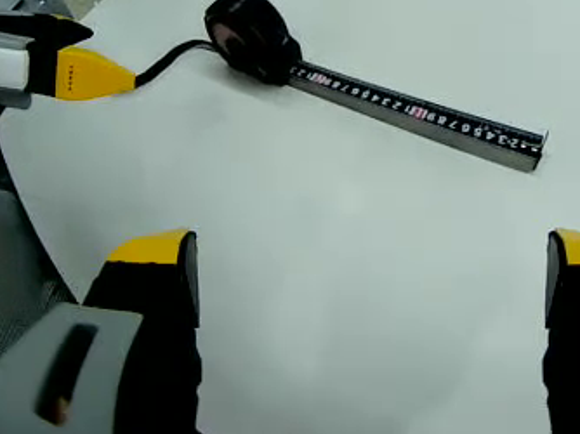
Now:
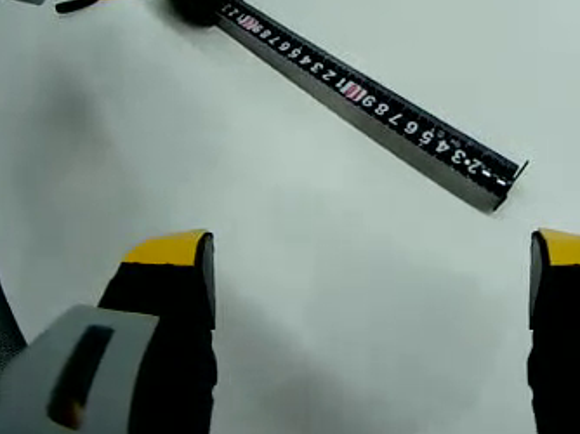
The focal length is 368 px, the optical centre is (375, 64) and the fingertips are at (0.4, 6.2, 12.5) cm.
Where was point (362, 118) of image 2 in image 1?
[430, 129]
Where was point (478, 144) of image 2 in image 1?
[513, 128]
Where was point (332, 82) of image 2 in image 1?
[401, 109]
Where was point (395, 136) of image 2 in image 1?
[456, 135]
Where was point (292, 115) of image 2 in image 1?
[368, 141]
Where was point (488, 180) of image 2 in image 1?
[526, 150]
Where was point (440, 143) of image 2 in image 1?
[487, 133]
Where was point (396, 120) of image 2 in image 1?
[454, 125]
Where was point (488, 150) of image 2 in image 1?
[520, 130]
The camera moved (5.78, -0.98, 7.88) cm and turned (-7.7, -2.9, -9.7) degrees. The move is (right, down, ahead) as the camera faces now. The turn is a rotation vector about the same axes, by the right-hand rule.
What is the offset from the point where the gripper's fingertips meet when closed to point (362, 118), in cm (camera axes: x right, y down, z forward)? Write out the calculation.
In image 1: (430, 129)
Lens distortion: small
Corrected for the turn = (430, 129) rotated by (7.7, 2.9, 9.7) degrees = (441, 89)
Shift in x = 441 - 362 = 79 px
Pixels from centre = 441 - 375 = 66 px
Depth = (focal length × move right - pixels from centre × move ahead) / shift = (368 × 5.78 - 66 × 7.88) / 79 = (2127.04 - 520.08) / 79 = 1606.96 / 79 = 20.3 cm
Right of the camera = (x - centre x) × depth / focal length = (362 - 375) × 20.3 / 368 = -0.7 cm
Down from the camera = (y - centre y) × depth / focal length = (118 - 64) × 20.3 / 368 = 3.0 cm
From the fingertips = (right, down, depth) - fingertips = (-0.7, 3.0, 20.3) - (0.4, 6.2, 12.5) = (-1.1, -3.2, 7.8) cm
Would closing now pinch that exact spot? no
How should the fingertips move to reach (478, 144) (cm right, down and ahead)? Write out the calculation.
In image 1: (513, 128)
Lens distortion: too large to triangulate
Depth ≈ 18.4 cm
Right of the camera ≈ 5.4 cm
Down from the camera ≈ 4.2 cm
From the fingertips = (right, down, depth) - fingertips = (5.4, 4.2, 18.4) - (0.4, 6.2, 12.5) = (5.0, -2.0, 5.9) cm
Would closing now pinch that exact spot? no
